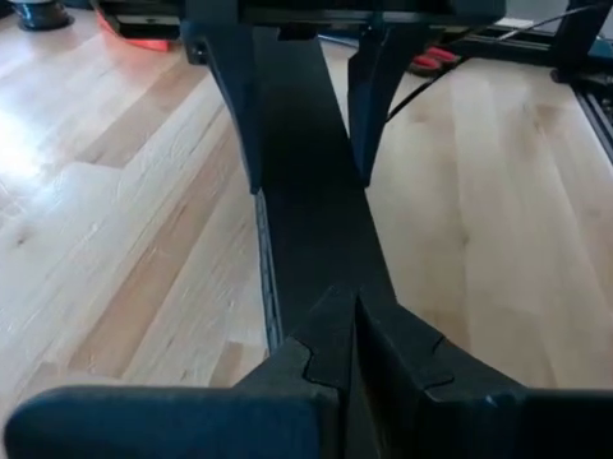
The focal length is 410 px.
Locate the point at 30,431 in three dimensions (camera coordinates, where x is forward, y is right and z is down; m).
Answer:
(0.035, -0.024, 0.017)

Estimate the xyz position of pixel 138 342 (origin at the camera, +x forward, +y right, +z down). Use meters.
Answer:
(0.225, -0.091, 0.061)

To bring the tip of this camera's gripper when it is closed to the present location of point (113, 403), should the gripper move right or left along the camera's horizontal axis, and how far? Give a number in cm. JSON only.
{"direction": "left", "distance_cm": 2.8}

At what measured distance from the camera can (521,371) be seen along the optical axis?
22.2 centimetres

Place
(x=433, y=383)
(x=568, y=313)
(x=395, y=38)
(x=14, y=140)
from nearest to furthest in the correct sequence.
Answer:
(x=433, y=383), (x=395, y=38), (x=568, y=313), (x=14, y=140)

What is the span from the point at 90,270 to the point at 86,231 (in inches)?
1.47

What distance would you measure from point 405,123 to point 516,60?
239 mm

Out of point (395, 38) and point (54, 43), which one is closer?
point (395, 38)

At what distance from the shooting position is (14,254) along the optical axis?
264 millimetres

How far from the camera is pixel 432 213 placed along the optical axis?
31.1 centimetres

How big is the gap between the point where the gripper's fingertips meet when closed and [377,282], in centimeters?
3.9

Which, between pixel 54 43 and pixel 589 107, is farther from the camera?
pixel 54 43

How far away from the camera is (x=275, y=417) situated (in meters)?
0.034

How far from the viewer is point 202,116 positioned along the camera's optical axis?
1.292ft

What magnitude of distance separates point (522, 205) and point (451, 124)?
123 millimetres

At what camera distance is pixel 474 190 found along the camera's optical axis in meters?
0.333

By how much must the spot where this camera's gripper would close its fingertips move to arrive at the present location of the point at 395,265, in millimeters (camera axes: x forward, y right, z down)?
(164, 47, 4)

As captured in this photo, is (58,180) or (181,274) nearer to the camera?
(181,274)

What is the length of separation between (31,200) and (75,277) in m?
0.090

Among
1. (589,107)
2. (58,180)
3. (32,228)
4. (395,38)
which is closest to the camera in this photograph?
(395,38)

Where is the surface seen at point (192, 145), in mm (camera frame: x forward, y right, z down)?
(358, -98, -72)

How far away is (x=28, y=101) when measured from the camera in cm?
40.0

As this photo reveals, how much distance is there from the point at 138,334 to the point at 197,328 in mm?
32

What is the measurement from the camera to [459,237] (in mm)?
294

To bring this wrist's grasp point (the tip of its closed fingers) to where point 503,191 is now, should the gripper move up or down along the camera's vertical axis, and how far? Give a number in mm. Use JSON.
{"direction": "up", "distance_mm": 51}

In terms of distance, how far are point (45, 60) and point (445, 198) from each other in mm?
457

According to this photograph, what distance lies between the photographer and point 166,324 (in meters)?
0.233
